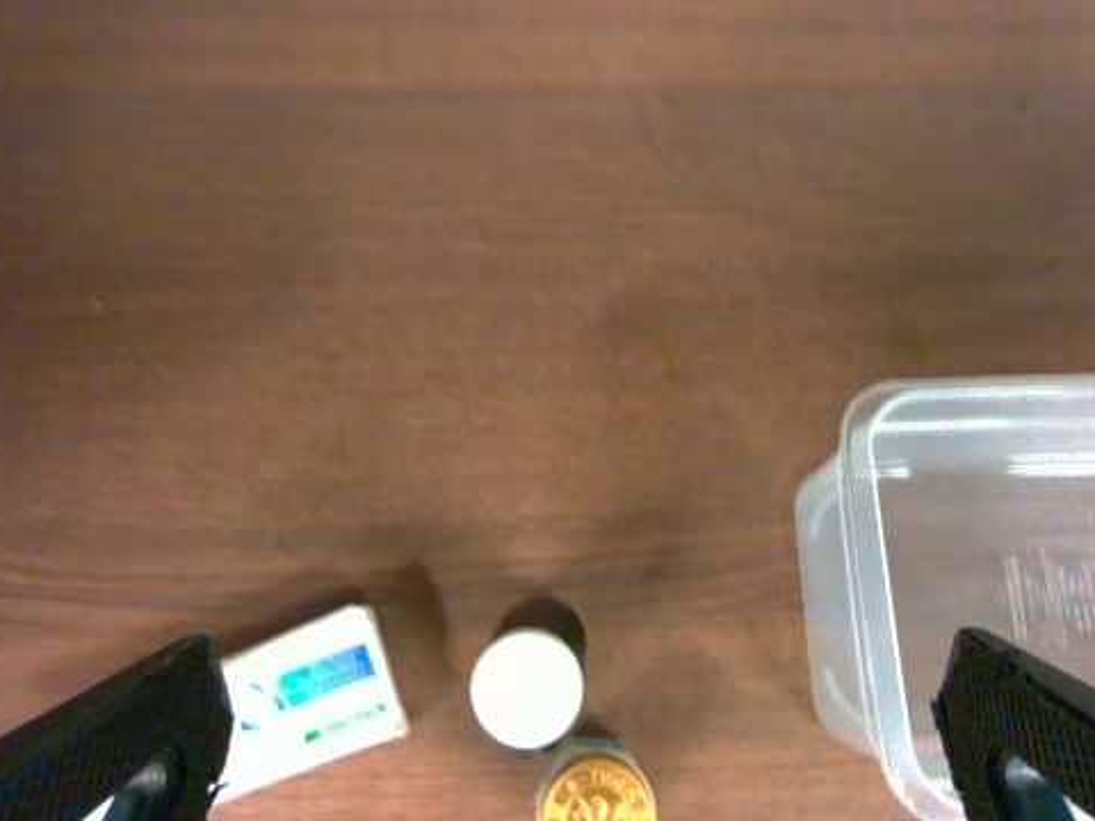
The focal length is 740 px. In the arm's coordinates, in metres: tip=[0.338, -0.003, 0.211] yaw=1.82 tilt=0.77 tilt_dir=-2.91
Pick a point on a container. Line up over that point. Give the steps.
Container: pixel (1068, 511)
Going straight down, the gripper lands at: (577, 662)
Gap right in the picture ≈ 0.221 m
Gap up in the picture ≈ 0.065 m
Picture right, in the arm's axes = (cos(yaw), sin(yaw)) = (cos(1.82), sin(1.82)) = (-0.247, 0.969)
Picture up, in the arm's axes = (-sin(yaw), cos(yaw)) = (-0.969, -0.247)
Move = gap right * picture right + gap up * picture up = 0.221 * (-0.247, 0.969) + 0.065 * (-0.969, -0.247) = (-0.118, 0.198) m
New position = tip + move = (0.338, -0.003) + (-0.118, 0.198) = (0.220, 0.195) m
Distance to move = sqrt((-0.118)^2 + 0.198^2) = 0.230 m
Lined up already (within 0.02 m)? 0.230 >= 0.02, so no
